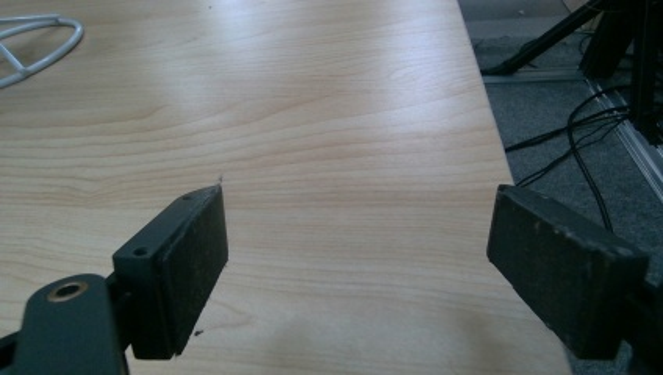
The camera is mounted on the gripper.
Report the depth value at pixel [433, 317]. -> 4.6 in
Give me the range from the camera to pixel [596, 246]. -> 2.5 in
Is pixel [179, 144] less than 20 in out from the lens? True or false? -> True
